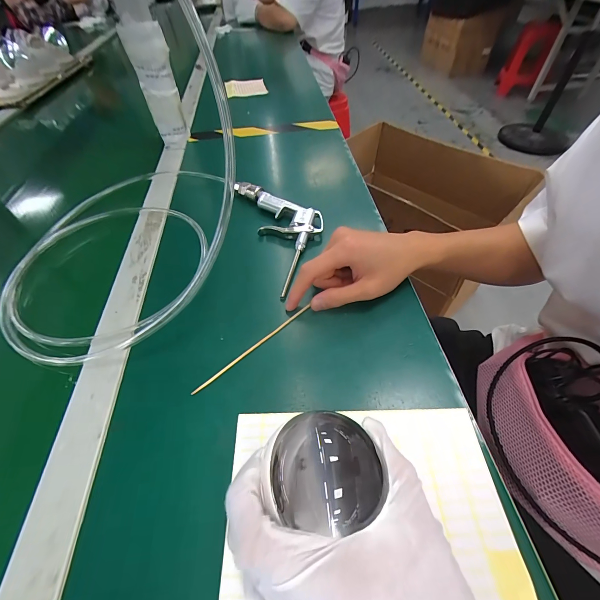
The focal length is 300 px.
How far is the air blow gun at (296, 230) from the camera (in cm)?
40.1
